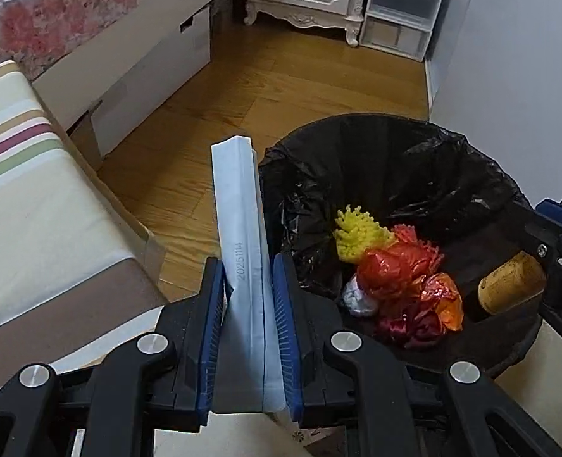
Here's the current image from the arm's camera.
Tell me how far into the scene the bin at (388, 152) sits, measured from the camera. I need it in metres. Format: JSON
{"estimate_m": 0.395}
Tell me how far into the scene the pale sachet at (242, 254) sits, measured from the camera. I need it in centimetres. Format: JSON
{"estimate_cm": 12.2}
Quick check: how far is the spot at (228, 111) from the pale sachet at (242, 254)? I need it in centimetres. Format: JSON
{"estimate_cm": 119.3}
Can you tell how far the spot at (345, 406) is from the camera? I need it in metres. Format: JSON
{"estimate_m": 0.068}
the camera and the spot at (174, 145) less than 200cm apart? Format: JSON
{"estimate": true}
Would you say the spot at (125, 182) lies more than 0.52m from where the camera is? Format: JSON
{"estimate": true}
